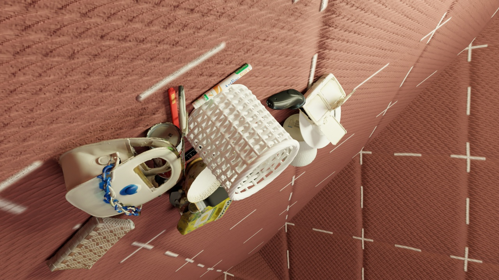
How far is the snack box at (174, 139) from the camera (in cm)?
74.6
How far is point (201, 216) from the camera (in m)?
1.099
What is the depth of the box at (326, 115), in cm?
104.5
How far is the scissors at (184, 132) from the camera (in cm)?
67.4
